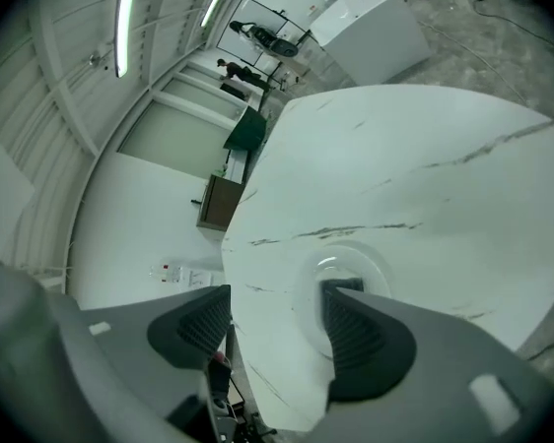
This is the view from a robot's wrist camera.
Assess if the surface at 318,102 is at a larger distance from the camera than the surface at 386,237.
Yes.
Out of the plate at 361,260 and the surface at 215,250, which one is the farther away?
The surface at 215,250.
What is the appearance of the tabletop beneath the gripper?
White with grey, marble-like veins
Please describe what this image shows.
A wide-angle view shows a two-fingered gripper over a white, marble-patterned table bearing a round white dish, with a large indoor space, furniture and a person in the background.
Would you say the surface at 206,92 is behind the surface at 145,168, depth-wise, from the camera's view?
Yes.
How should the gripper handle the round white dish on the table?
Grasp it gently by the rim and keep it level
